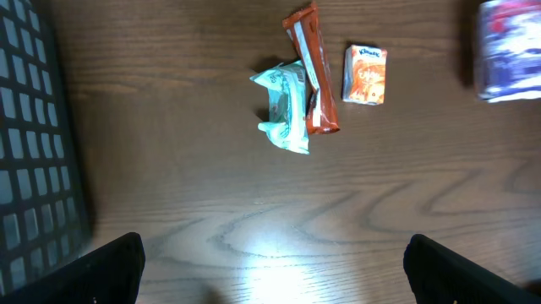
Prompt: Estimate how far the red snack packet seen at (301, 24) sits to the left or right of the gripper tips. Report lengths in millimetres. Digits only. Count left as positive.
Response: -37

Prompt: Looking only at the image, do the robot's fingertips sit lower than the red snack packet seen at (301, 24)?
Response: yes

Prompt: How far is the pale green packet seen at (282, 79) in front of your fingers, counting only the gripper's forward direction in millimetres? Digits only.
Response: 270

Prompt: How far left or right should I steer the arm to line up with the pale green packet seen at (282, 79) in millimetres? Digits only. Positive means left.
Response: -12

